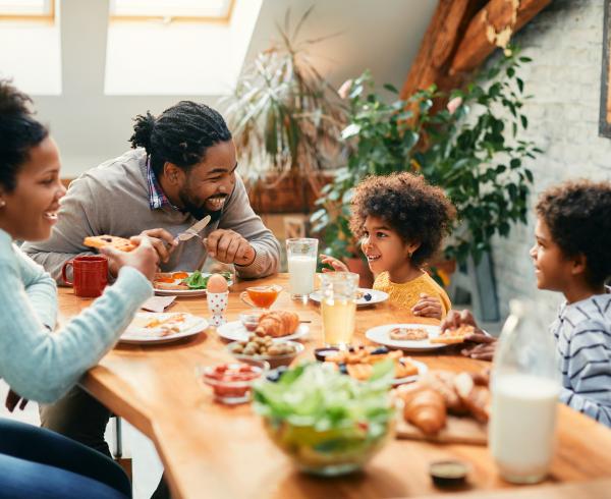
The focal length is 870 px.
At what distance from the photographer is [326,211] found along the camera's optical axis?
4.46m

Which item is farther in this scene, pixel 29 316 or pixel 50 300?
pixel 50 300

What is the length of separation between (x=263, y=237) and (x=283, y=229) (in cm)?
235

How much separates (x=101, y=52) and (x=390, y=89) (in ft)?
4.80

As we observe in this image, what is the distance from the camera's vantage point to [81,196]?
2.48 m

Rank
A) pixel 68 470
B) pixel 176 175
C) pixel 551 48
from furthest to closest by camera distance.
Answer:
pixel 551 48 > pixel 176 175 > pixel 68 470

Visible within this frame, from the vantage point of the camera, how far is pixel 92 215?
8.13 feet

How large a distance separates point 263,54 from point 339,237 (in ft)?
3.36

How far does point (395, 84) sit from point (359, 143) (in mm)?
867

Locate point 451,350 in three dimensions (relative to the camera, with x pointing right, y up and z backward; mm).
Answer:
(294, -204, -1746)

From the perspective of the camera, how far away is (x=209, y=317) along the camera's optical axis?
6.68ft

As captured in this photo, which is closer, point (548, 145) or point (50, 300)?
point (50, 300)

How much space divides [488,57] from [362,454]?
13.0 feet

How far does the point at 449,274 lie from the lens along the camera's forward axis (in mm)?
4957

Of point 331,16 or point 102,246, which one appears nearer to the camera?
point 102,246

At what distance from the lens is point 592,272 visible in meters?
1.85

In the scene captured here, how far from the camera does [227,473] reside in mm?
1143

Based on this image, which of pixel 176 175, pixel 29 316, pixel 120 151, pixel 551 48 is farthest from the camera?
pixel 120 151

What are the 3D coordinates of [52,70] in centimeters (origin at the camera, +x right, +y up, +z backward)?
(-134, 95, -460)

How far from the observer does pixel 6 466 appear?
1.52 meters

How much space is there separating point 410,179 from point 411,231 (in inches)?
9.0

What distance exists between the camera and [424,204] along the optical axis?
271cm

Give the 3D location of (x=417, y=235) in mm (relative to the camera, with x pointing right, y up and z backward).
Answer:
(342, 42, -2658)
